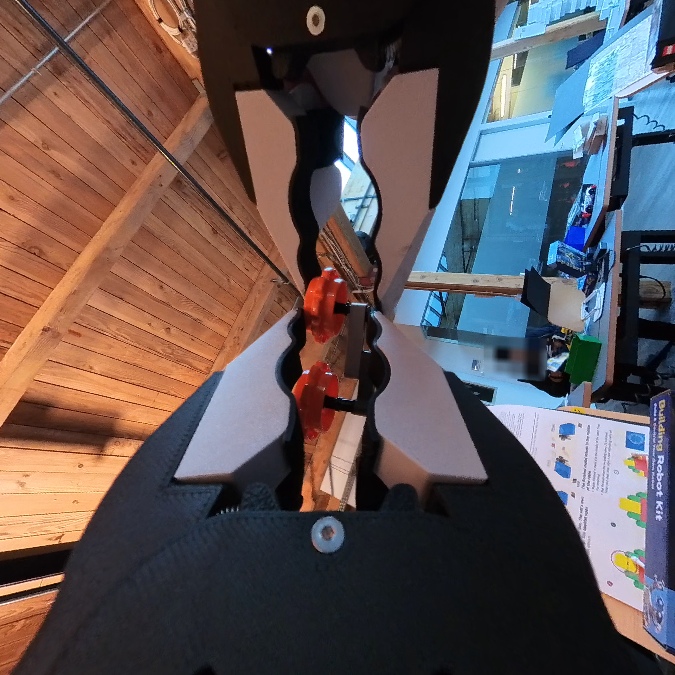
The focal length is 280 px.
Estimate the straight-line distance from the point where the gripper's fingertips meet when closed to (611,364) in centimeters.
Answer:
201.3

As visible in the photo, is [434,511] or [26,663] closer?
[26,663]

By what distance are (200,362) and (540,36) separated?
23.377ft

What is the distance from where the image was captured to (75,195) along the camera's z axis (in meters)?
1.686

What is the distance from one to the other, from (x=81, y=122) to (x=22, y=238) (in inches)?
29.65

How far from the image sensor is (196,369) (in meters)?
2.541

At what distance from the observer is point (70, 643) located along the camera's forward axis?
0.041 m

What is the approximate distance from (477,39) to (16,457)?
2592 millimetres

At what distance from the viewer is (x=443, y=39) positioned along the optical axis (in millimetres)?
82

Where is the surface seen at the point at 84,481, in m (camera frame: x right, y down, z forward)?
(-1.748, 0.991, 1.955)

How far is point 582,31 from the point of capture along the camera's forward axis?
14.687 ft

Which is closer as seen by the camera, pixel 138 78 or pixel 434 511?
pixel 434 511

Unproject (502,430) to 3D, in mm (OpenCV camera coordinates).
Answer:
(43, 24, 73)

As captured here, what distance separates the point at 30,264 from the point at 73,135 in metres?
0.785

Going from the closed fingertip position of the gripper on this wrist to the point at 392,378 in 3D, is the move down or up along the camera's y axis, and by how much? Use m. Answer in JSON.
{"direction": "down", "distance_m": 0.027}

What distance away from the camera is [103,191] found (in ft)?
5.895

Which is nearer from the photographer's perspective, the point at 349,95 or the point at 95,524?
the point at 95,524

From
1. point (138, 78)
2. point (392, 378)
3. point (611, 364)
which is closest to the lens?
point (392, 378)

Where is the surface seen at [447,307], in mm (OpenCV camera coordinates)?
(1929, -528, 4974)

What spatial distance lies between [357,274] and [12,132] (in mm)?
3073

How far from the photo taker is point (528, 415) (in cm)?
63.1

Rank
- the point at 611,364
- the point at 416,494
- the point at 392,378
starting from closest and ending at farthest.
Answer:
the point at 416,494 → the point at 392,378 → the point at 611,364

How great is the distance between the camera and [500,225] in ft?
16.323

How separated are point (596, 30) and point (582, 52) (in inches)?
67.21

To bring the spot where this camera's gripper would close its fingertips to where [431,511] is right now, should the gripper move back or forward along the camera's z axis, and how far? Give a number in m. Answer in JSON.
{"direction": "back", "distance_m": 0.088}

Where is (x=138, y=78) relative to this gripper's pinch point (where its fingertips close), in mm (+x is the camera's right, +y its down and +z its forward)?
(-1297, -1674, 1692)

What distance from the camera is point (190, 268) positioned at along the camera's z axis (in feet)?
7.694
